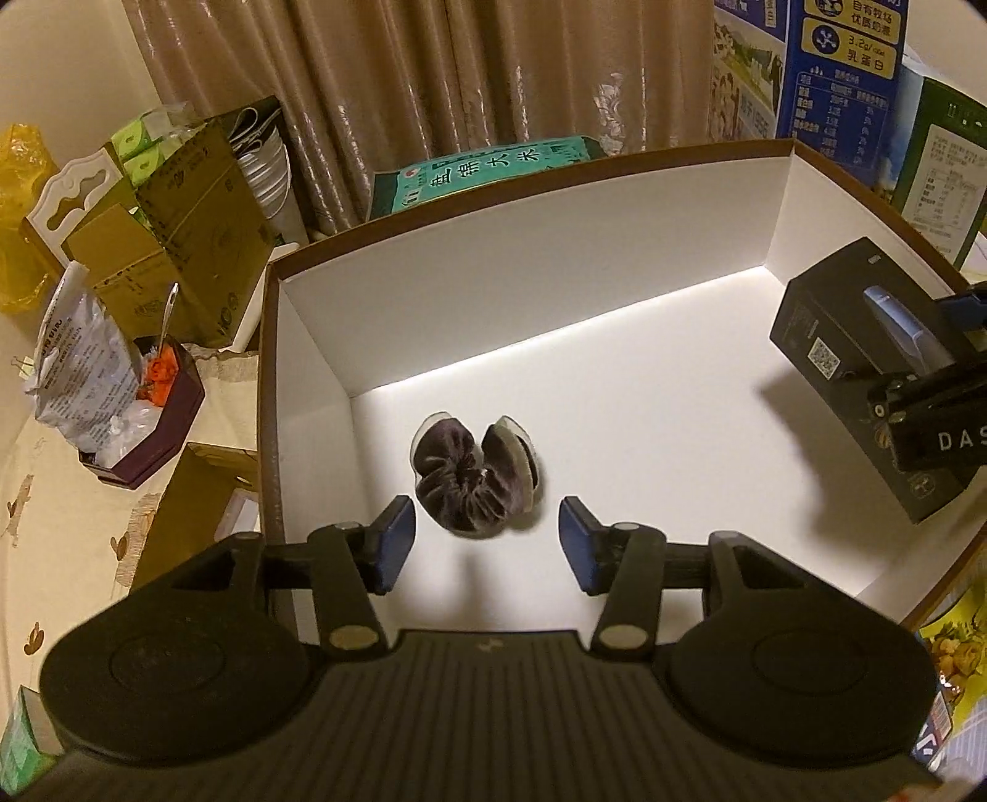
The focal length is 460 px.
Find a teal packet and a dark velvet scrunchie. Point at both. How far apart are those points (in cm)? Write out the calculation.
Teal packet: at (423, 182), depth: about 37.5 cm
Dark velvet scrunchie: at (470, 488), depth: about 20.6 cm
Gap across the image: about 23.6 cm
Depth gap = 37.5 - 20.6 = 16.9 cm
Straight-line distance = sqrt(gap across the image^2 + depth gap^2) = sqrt(23.6^2 + 16.9^2) = 29.0 cm
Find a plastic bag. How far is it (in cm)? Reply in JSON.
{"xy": [97, 391], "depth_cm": 61.2}
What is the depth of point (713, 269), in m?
0.295
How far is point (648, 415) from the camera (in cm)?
25.1
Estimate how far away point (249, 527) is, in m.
0.520
